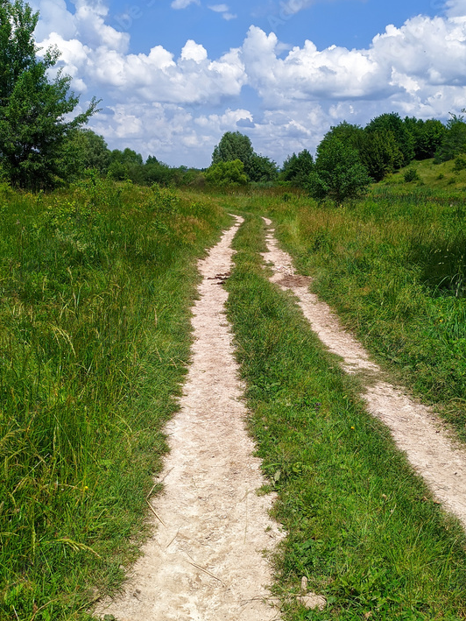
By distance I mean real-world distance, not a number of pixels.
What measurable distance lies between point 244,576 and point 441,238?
10323mm

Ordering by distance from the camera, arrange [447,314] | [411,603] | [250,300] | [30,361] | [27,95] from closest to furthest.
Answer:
1. [411,603]
2. [30,361]
3. [447,314]
4. [250,300]
5. [27,95]

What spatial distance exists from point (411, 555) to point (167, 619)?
5.45 ft

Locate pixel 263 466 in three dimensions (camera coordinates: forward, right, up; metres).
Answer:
(4.24, 0.29, -1.46)

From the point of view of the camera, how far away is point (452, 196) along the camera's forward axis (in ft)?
110

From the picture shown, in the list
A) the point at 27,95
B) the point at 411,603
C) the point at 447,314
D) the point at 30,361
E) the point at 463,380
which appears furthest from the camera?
the point at 27,95

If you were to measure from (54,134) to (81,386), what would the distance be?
1642 cm

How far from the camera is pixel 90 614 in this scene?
2786mm

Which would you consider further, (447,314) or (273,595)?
(447,314)

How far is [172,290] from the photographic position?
354 inches

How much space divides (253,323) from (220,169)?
68115 mm

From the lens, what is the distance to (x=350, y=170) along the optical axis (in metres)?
21.7

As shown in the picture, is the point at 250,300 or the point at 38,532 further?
the point at 250,300

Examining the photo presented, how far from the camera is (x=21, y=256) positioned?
730 cm

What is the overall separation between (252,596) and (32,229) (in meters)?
7.77

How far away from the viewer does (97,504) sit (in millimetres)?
3536

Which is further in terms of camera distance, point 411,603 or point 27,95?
point 27,95

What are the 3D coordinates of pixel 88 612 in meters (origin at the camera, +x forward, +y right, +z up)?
(2.78, -0.86, -1.80)

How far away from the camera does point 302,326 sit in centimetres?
784

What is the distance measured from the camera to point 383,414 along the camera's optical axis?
5.31 meters

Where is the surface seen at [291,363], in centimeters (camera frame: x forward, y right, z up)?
(618, 81, -73)

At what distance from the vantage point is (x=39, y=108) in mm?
17654

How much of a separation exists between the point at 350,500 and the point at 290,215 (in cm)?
1837
